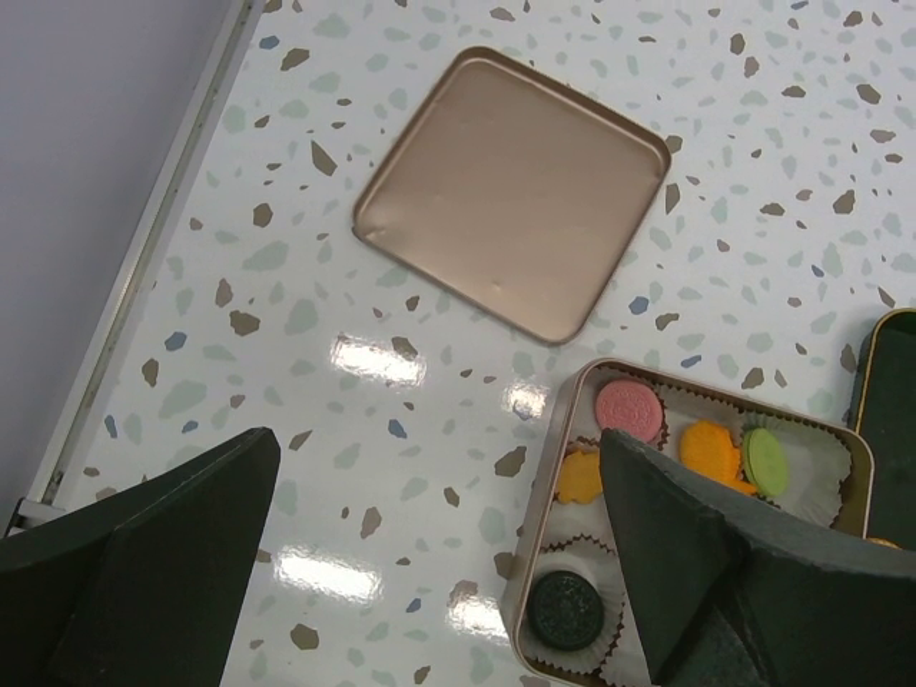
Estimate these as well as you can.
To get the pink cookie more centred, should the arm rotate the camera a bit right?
Yes
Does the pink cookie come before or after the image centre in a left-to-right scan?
After
